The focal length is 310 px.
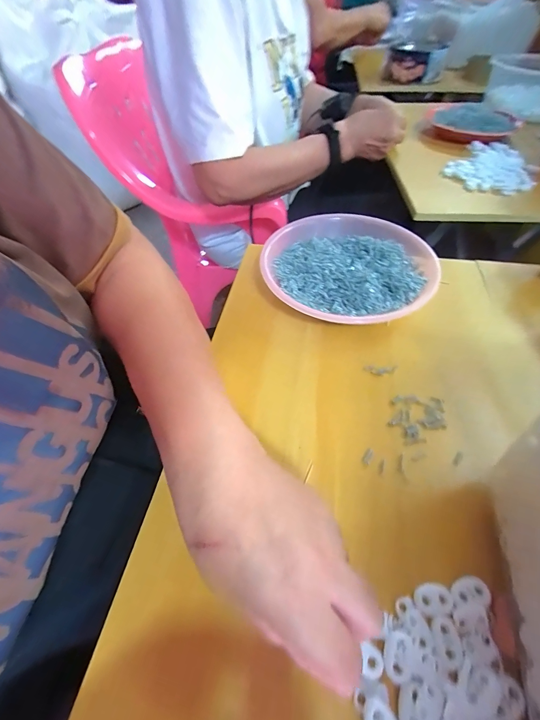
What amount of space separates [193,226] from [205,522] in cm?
67.8

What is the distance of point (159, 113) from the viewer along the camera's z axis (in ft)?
1.979

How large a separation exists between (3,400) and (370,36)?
158.5 centimetres

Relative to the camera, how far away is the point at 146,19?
47.3 centimetres

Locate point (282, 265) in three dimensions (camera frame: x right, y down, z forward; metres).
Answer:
(0.015, -0.110, 0.357)

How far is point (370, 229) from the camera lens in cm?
39.0

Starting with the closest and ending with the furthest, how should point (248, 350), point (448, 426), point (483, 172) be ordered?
point (448, 426) < point (248, 350) < point (483, 172)

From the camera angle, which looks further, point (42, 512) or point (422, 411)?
point (422, 411)

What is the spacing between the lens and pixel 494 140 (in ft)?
2.025

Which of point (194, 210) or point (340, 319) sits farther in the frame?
point (194, 210)

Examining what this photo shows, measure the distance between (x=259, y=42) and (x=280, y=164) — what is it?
0.230 m

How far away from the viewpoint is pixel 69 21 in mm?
1244

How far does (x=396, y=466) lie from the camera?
0.234 meters

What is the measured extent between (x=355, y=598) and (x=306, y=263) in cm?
31.3

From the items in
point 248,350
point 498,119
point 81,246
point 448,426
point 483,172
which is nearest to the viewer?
point 81,246

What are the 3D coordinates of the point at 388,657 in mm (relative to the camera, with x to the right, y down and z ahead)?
(65, 164, 169)

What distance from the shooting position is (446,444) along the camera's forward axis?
247 mm

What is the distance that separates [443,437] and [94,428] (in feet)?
0.848

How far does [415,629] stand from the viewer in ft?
0.574

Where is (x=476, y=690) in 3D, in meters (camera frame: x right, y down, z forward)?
(0.107, 0.171, 0.158)

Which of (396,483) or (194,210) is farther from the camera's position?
(194,210)

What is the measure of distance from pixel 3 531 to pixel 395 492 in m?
0.240

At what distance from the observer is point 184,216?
2.015 ft
